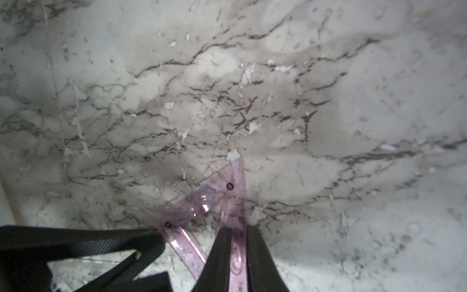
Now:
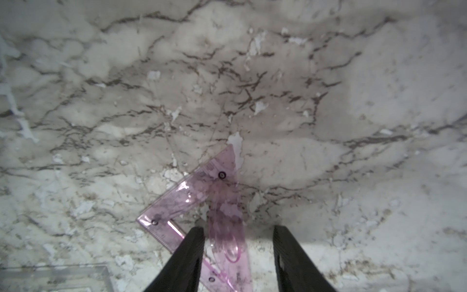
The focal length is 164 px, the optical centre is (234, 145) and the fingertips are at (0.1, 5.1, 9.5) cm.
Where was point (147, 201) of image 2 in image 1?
[162, 209]
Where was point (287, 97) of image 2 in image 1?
[277, 117]
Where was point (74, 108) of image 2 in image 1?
[115, 133]
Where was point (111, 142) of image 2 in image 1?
[138, 158]
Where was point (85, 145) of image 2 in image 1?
[120, 160]
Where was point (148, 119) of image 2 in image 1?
[165, 140]
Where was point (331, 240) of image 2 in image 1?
[340, 266]
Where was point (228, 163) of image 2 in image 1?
[228, 177]
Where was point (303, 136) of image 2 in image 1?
[297, 152]
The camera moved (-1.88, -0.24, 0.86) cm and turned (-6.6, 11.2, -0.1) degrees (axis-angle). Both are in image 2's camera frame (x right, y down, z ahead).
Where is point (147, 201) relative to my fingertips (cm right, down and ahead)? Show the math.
In image 1: (162, 209)
Lens distortion: small
With the camera's turn undone = (162, 209) rotated by (6.6, -11.2, 0.1) degrees = (123, 194)
Parallax in x = 123 - 147 = -24 px
Pixels from centre = 123 - 234 = -111 px
Depth = (focal length · move right - pixels from centre · move ahead) / parallax = (164 · (-1.88) - (-111) · 0.86) / (-24) = (-308.32 - (-95.46)) / (-24) = -212.86 / (-24) = 8.9 cm
Right of the camera = (x - centre x) · depth / focal length = (147 - 234) · 8.9 / 164 = -4.7 cm
Down from the camera = (y - centre y) · depth / focal length = (201 - 145) · 8.9 / 164 = 3.0 cm
From the fingertips = (right, down, depth) - fingertips = (-4.7, 3.0, 8.9) - (0.1, 5.1, 9.5) = (-4.8, -2.1, -0.6) cm
Would the fingertips close on that exact spot? no
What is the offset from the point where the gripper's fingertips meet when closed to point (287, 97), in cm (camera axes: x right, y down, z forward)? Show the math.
In image 1: (277, 117)
Lens distortion: small
With the camera's turn undone = (277, 117) rotated by (6.6, -11.2, 0.1) degrees = (245, 98)
Parallax in x = 245 - 287 = -42 px
Pixels from centre = 245 - 234 = 11 px
Depth = (focal length · move right - pixels from centre · move ahead) / parallax = (164 · (-1.88) - 11 · 0.86) / (-42) = (-308.32 - 9.46) / (-42) = -317.78 / (-42) = 7.6 cm
Right of the camera ≈ 2.4 cm
Down from the camera ≈ -2.0 cm
From the fingertips = (right, down, depth) - fingertips = (2.4, -2.0, 7.6) - (0.1, 5.1, 9.5) = (2.3, -7.1, -1.9) cm
Would the fingertips close on that exact spot? no
